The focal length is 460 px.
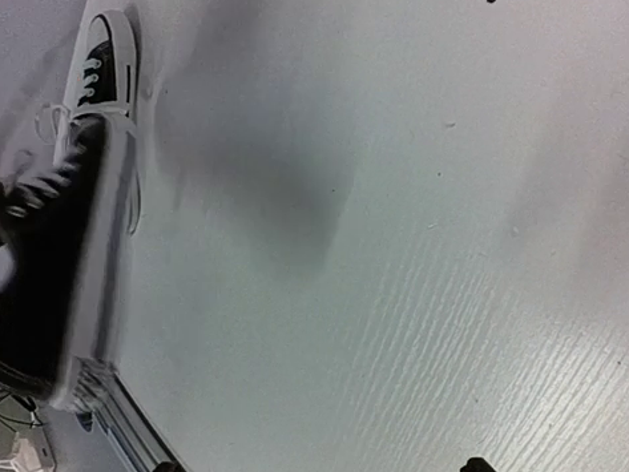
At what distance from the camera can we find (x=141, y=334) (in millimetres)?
443

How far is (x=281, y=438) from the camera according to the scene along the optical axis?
0.995 ft

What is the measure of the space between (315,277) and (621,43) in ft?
0.68

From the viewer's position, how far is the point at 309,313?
0.922 ft

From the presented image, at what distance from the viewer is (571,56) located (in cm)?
17.0

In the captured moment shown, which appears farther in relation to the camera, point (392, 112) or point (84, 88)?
point (84, 88)

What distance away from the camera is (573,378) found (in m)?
0.17

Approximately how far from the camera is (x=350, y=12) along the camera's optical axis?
25.1 cm

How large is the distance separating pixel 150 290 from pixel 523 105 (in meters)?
0.36

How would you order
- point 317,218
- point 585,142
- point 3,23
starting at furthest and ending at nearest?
point 3,23
point 317,218
point 585,142

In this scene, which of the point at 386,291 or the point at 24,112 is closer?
the point at 386,291

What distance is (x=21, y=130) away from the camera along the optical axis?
605 millimetres

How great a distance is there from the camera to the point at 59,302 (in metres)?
0.23

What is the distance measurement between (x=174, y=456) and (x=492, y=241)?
0.38 metres

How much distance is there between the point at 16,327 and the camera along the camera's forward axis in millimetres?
219

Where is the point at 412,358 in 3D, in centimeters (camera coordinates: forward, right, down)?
(23.1, 5.2, 6.4)

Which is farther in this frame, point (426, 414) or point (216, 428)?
point (216, 428)

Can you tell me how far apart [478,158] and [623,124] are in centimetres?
7.0

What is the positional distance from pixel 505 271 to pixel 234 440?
0.846ft

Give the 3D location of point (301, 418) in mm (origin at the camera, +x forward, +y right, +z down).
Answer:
(289, -9, 121)

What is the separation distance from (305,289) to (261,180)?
81 mm

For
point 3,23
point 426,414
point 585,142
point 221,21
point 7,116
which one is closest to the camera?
point 585,142

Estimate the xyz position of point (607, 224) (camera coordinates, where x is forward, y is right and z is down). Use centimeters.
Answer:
(16.4, 12.2, -0.6)
